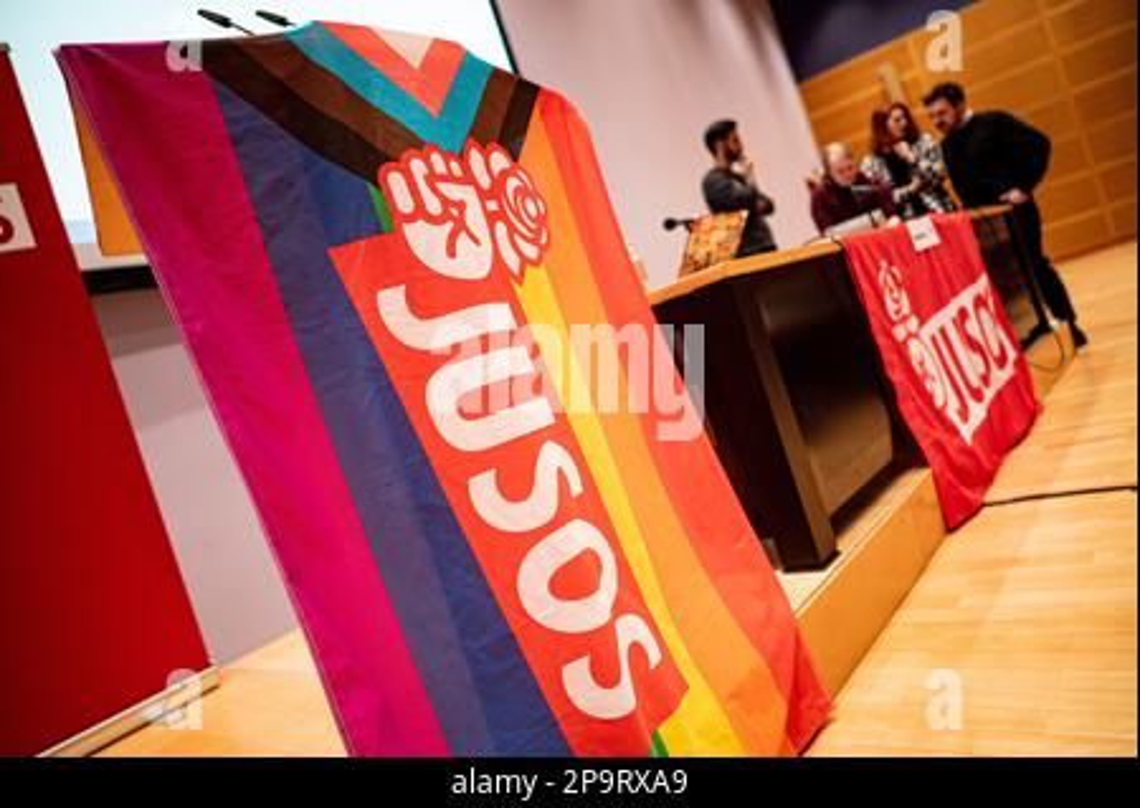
[INFO] farther object (the red jusos flag near (946, 353) | the flag draped over stand near (386, 426)): the red jusos flag
[INFO] the flag draped over stand near (386, 426) max extent: 1.61 m
[INFO] point-to-point distance the flag draped over stand near (386, 426)–the red jusos flag near (946, 353): 2.55 m
